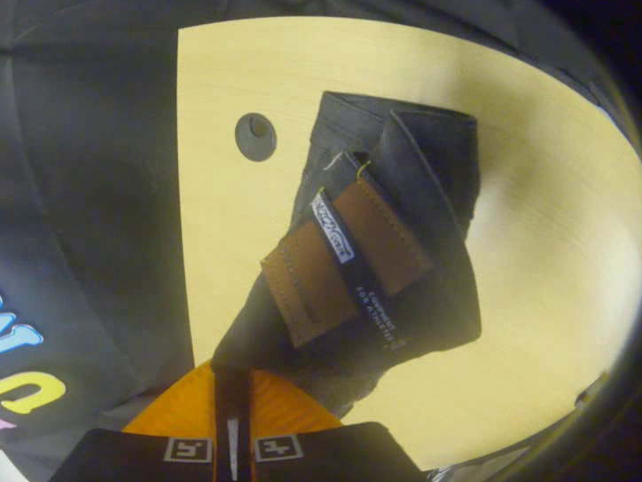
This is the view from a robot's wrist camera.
camera to point (x=105, y=108) distance pls
[inches] Digits only.
10.9
If you measured from the camera, would point (x=146, y=322) or point (x=217, y=115) be closer?
point (x=217, y=115)
Let me know the depth of point (x=120, y=392). [inches] Digits only.
28.5
Let me know the depth of point (x=143, y=317). [inches] Digits only.
23.0
What is the depth value of point (x=123, y=38), in inches? Digits only.
9.0
Taking depth into account, what's the distance between point (x=109, y=113) and point (x=143, y=317), in inches? Digits only.
22.2
